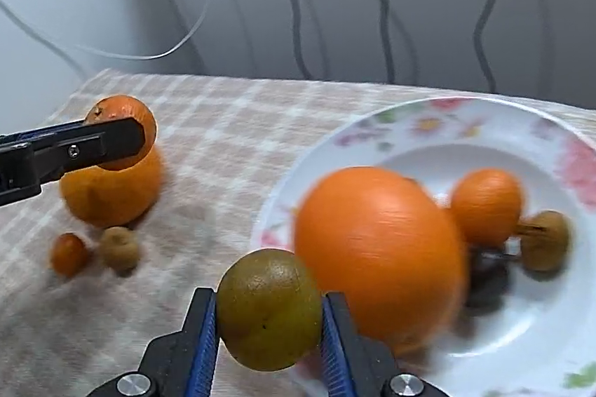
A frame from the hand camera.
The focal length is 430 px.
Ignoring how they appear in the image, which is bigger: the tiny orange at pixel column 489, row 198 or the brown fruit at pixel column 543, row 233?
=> tiny orange
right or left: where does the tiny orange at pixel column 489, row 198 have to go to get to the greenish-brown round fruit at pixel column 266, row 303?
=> left
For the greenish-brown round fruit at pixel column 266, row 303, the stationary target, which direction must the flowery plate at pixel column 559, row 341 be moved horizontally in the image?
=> left
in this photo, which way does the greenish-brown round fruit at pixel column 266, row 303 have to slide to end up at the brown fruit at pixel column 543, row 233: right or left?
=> right
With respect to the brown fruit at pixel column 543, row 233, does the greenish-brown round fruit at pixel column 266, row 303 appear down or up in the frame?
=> down
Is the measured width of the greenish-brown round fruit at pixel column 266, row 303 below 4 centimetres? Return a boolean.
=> true
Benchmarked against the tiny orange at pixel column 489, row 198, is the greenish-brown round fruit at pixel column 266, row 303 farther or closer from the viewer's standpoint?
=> closer
